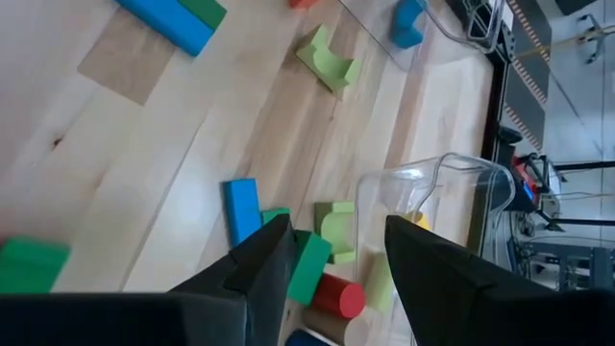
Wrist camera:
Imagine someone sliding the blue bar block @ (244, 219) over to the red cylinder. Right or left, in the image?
right
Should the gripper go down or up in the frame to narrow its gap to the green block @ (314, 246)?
down
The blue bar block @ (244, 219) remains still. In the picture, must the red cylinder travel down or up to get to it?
up
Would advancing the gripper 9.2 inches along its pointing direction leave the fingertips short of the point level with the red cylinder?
no
